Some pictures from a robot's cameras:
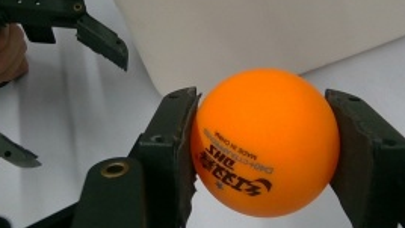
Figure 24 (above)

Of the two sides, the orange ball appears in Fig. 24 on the right.
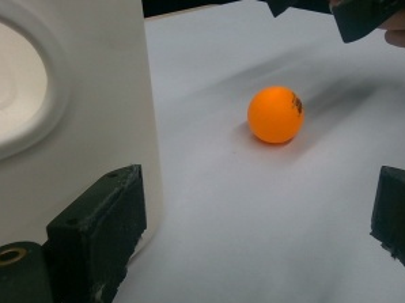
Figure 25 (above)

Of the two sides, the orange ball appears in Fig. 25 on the right.
